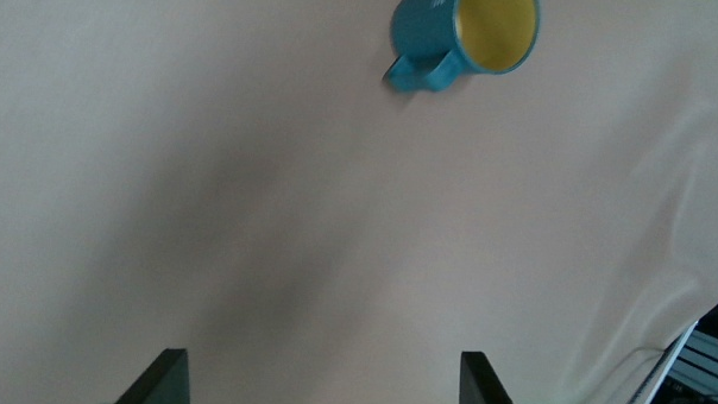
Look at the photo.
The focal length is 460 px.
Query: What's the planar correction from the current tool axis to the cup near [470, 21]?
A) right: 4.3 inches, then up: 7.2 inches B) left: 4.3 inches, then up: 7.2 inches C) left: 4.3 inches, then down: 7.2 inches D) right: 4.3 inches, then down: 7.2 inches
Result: A)
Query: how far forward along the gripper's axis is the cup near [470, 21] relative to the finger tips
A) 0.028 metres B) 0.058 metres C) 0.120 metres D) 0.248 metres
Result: D)
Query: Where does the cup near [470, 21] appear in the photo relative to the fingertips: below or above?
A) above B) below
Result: A)
